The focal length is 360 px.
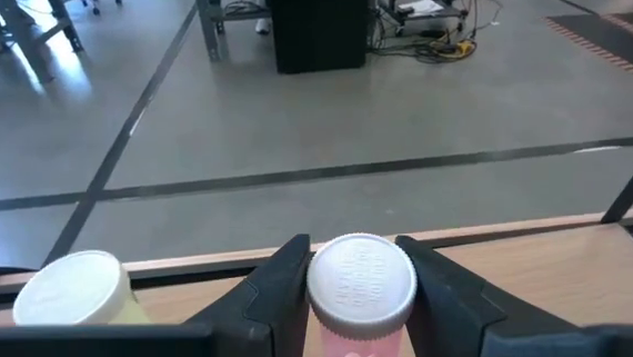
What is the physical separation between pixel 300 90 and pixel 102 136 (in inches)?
44.25

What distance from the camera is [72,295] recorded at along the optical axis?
9.7 centimetres

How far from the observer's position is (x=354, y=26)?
7.314 feet

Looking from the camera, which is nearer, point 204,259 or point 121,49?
point 204,259

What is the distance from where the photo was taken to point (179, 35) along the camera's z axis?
10.034 feet

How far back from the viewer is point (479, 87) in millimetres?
2170

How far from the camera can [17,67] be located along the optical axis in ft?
8.58

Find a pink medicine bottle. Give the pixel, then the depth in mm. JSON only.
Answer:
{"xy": [359, 307], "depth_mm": 78}

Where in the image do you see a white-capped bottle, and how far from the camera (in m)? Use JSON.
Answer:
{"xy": [73, 290], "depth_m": 0.098}

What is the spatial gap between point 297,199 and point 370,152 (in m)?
0.46

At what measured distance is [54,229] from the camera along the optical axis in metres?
1.42

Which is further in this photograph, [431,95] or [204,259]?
[431,95]

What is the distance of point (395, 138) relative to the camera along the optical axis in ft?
5.92

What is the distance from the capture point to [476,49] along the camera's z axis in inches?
101.62

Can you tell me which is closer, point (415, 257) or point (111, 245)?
point (415, 257)

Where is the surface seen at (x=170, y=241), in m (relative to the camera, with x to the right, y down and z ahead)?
(-0.549, 0.239, 1.350)

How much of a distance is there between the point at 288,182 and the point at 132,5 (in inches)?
129.49

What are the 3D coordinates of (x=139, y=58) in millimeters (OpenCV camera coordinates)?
(-1323, -895, 2711)

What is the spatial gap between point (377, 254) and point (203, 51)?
2951 millimetres
